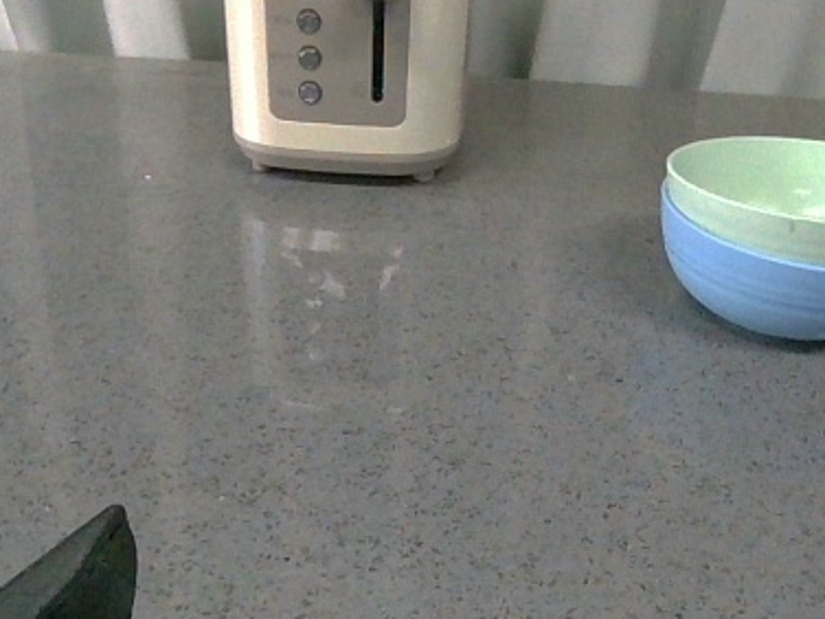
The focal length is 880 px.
right of the claw: the blue bowl @ x=769, y=297? (yes/no)
=> Yes.
remaining gripper advance to the blue bowl @ x=769, y=297 in mm? Roughly is fine. Say it as you would aloud.
=> Two hundred sixty-nine millimetres.
